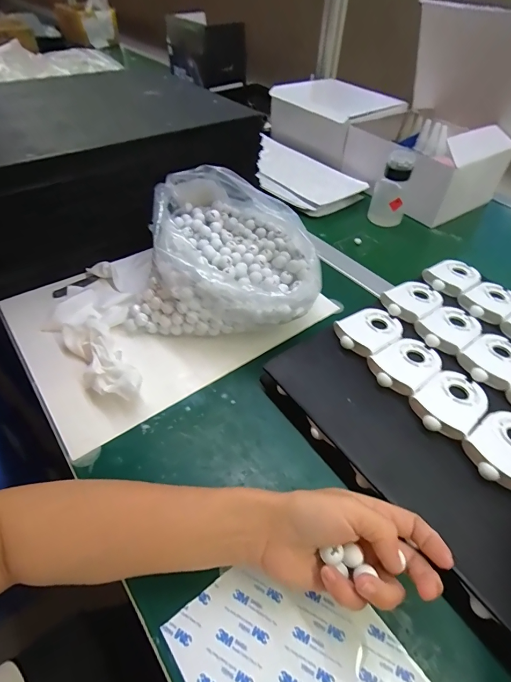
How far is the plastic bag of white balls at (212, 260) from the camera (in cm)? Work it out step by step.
Edges: (151, 265), (320, 265)
Real size ~ 22.3 cm
Size in the image = 320 - 151 = 169 px
Focal length ~ 370 px
Depth = focal length * real size / size in the image = 370 * 22.3 / 169 = 48.8 cm
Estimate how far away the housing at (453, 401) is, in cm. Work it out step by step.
Edges: (426, 428), (478, 384)
Real size ~ 6.9 cm
Size in the image = sqrt((478 - 426)**2 + (428 - 384)**2) = 68 px
Depth = focal length * real size / size in the image = 370 * 6.9 / 68 = 37.5 cm
